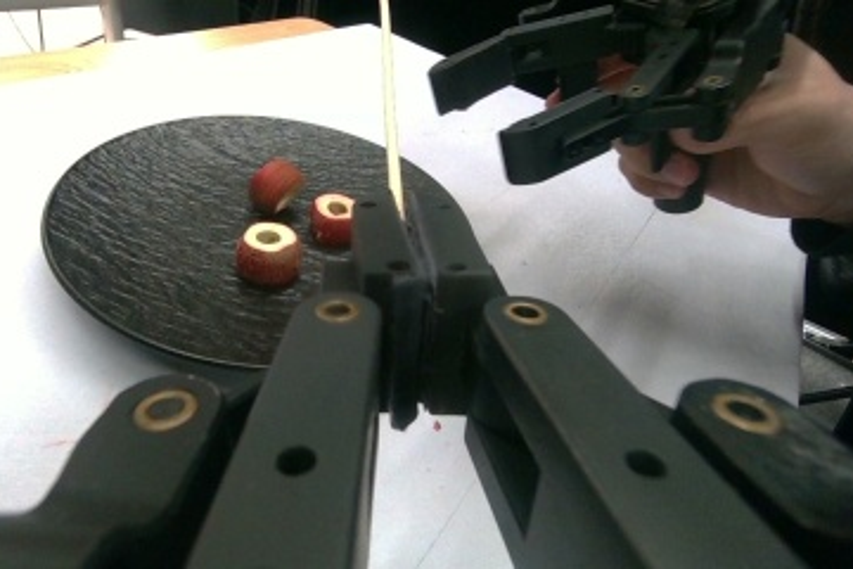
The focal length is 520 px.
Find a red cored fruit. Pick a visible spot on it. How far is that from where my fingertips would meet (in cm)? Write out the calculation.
Where the fingertips would meet: pixel (389, 262), depth ≈ 10.8 cm
Red cored fruit: pixel (268, 254), depth ≈ 22.9 cm
Forward = object depth - fingertip depth = 22.9 - 10.8 = 12.1 cm
Right of the fingertips ≈ -4.9 cm
Down from the fingertips ≈ -0.9 cm
Straight-line distance = sqrt(forward^2 + right^2 + down^2) = sqrt(12.1^2 + (-4.9)^2 + (-0.9)^2) = 13.1 cm
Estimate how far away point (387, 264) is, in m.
0.091
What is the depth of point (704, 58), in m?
0.195
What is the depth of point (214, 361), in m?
0.182
